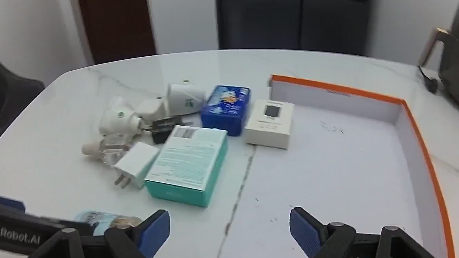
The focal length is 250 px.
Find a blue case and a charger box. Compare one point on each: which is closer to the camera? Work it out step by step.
Blue case: at (225, 110), depth ≈ 35.2 cm
Charger box: at (184, 174), depth ≈ 27.1 cm
Comparison: 27.1 < 35.2
Closer to the camera: charger box
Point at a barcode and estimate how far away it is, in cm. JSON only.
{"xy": [184, 133], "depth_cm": 32.1}
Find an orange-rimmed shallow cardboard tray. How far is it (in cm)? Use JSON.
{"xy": [356, 165], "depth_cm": 30.3}
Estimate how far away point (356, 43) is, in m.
1.245
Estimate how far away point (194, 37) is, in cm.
126.6
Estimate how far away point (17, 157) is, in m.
0.355
